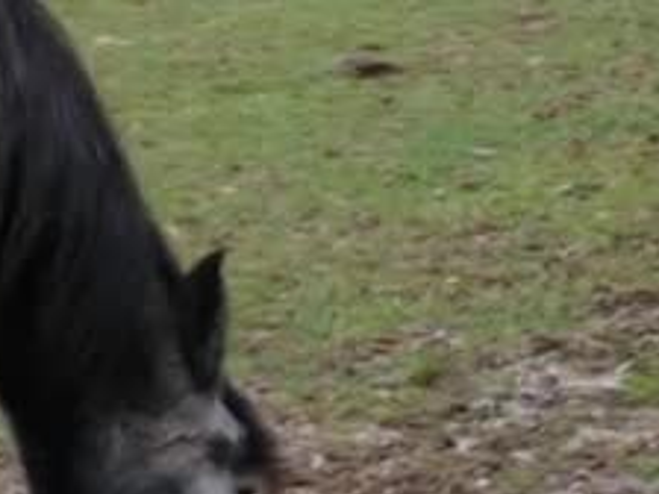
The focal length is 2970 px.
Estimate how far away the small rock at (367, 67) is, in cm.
1518.8
